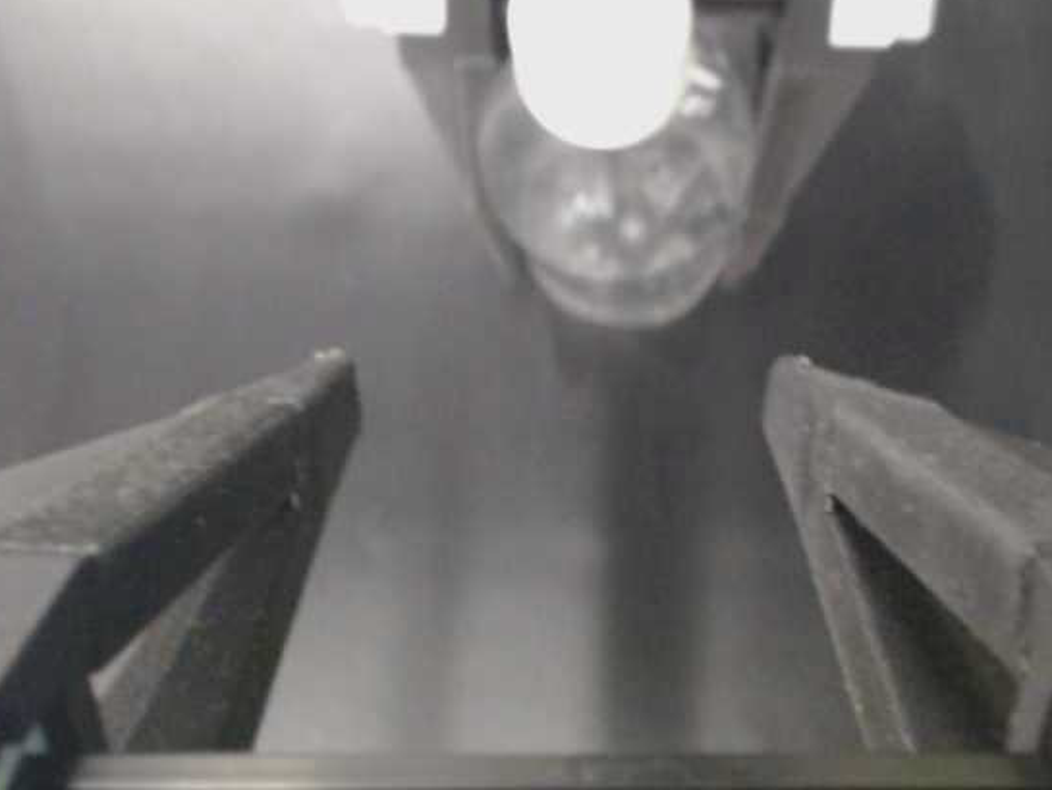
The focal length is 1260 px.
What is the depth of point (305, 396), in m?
0.134
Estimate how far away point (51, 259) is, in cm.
44.4
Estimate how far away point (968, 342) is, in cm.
40.6
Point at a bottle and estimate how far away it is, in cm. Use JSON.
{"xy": [614, 143], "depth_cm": 24.3}
